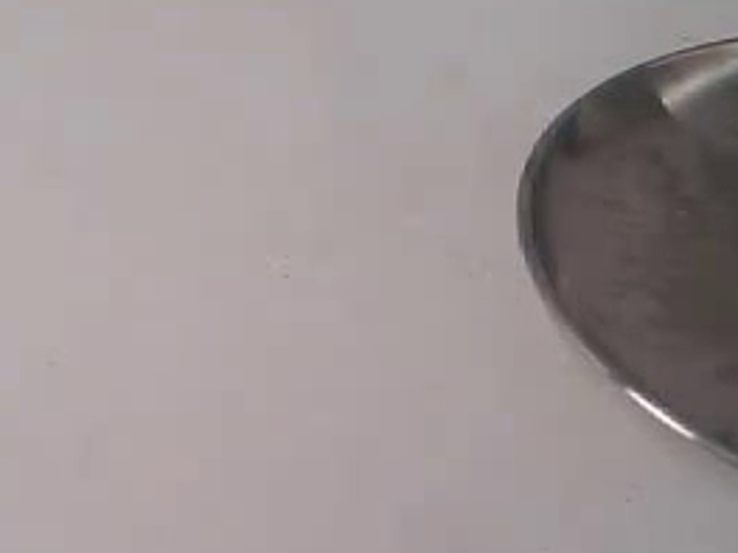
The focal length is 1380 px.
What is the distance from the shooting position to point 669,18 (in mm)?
574

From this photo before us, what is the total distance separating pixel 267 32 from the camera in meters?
0.55

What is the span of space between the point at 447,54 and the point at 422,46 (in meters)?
0.01

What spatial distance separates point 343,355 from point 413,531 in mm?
70

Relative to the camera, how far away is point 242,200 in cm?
44.2

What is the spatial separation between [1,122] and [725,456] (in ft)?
0.90

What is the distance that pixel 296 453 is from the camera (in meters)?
0.34

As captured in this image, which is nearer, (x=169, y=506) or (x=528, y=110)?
(x=169, y=506)

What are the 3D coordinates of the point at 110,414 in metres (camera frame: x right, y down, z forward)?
(-0.066, 0.035, 0.349)

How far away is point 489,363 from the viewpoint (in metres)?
0.38

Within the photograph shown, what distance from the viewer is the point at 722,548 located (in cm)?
32.2

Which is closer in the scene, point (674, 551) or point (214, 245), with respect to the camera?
point (674, 551)

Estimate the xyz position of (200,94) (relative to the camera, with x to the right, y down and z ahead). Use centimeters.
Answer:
(-6.2, -6.7, 50.6)

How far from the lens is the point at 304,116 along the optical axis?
1.620 feet

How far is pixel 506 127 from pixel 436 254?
0.09 meters

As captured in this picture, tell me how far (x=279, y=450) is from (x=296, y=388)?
0.03m

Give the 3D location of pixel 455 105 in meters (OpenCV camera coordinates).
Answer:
(0.030, -0.061, 0.504)

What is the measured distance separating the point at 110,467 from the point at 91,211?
124 millimetres

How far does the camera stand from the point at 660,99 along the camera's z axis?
0.48 metres

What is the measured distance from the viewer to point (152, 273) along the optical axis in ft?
1.33

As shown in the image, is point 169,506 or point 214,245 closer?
point 169,506
